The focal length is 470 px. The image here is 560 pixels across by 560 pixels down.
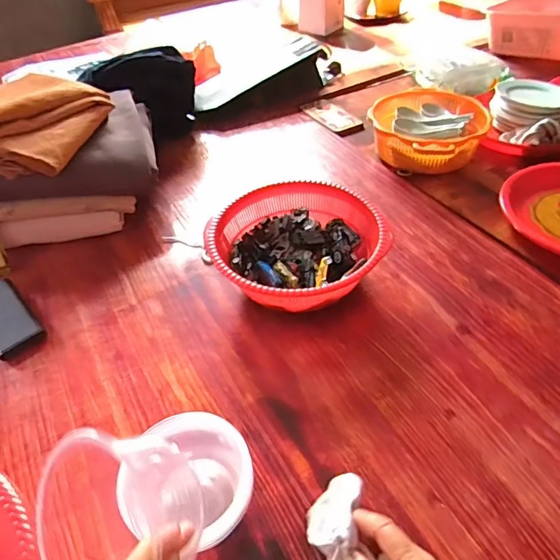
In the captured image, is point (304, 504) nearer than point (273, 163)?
Yes

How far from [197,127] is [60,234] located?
426 mm

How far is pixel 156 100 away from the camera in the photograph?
0.909 metres

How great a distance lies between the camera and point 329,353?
23.06 inches

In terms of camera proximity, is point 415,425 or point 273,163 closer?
point 415,425

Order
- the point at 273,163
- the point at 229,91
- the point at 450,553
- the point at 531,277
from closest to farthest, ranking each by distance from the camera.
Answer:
the point at 450,553 < the point at 531,277 < the point at 273,163 < the point at 229,91

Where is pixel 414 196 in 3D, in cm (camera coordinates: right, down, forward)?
(23.2, -14.3, 80.3)

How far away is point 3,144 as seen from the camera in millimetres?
679

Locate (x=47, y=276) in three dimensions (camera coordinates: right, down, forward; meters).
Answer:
(-0.354, -0.006, 0.716)

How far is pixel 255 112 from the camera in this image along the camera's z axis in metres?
1.039

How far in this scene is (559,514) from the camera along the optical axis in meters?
0.446

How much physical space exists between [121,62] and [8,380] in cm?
61.2

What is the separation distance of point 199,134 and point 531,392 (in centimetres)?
80.8

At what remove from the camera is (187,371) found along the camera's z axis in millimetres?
586

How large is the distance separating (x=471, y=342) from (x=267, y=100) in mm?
714

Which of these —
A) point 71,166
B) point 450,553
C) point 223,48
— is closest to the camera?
point 450,553

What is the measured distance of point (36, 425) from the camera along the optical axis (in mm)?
549

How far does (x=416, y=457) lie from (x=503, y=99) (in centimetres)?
76.0

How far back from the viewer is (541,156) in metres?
0.871

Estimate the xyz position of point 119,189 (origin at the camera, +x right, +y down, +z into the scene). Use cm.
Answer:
(-26.4, -14.9, 77.1)

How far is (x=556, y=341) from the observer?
0.581 metres

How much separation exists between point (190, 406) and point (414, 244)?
16.13 inches

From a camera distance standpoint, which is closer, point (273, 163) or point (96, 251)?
point (96, 251)
